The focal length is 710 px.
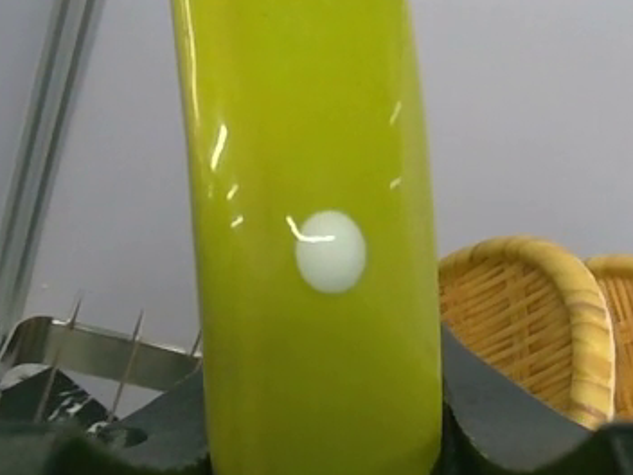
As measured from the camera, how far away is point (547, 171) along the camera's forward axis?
0.512 meters

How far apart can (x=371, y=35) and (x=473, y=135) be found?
18.83 inches

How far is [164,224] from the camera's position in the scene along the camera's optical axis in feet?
2.288

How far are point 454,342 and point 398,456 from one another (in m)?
0.041

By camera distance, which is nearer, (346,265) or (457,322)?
(346,265)

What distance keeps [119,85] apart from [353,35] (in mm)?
653

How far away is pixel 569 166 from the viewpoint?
1.652 ft

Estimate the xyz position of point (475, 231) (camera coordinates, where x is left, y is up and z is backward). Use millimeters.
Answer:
(-125, 5, -549)

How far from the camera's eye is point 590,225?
507 millimetres

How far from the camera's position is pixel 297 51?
66 mm

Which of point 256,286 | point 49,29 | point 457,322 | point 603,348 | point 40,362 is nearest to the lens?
point 256,286

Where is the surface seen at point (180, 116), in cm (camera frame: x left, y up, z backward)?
(12.5, 11.2, -65.4)

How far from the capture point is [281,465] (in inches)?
2.64

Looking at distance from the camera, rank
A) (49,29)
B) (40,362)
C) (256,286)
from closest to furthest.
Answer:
(256,286), (40,362), (49,29)

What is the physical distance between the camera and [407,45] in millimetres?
72

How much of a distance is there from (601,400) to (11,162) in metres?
0.674

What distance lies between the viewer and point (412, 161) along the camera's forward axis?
0.069 meters

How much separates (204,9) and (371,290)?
0.030 metres

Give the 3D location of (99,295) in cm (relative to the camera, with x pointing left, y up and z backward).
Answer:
(23.1, -6.2, -76.9)

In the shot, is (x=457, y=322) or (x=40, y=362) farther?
(x=40, y=362)

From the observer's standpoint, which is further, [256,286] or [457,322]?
[457,322]

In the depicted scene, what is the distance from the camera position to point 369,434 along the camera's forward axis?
6.9 cm

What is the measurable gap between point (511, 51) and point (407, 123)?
18.44 inches
